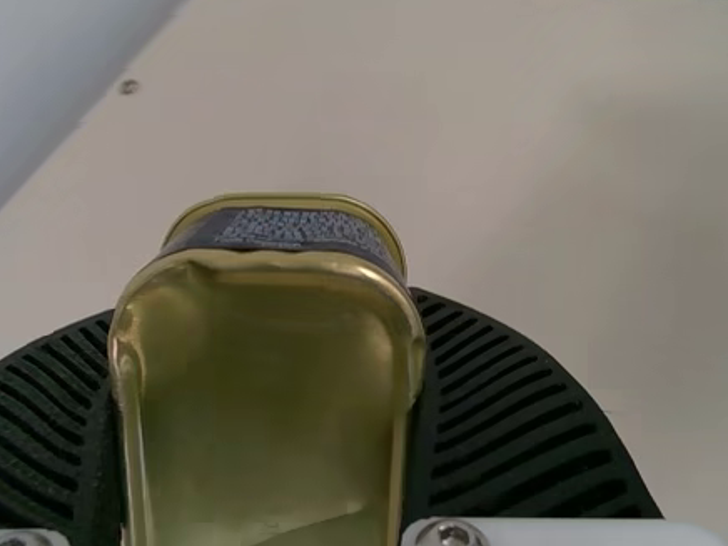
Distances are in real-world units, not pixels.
The distance of the point at <237, 466> from the point at <551, 485> is about 48mm.
From the point at <254, 429> to the point at <626, 161> it is 292mm.
Straight-line distance, the point at <117, 403> to the point at <339, 486>: 37mm.
Of the two, the point at <339, 486> and the point at <508, 89>, the one nearest the camera is the point at <339, 486>.
Checking the point at <117, 403> against the point at <626, 161>, the one with less depth is the point at <117, 403>.
Seen from the camera, the point at <551, 485> lies at a depth of 84mm.
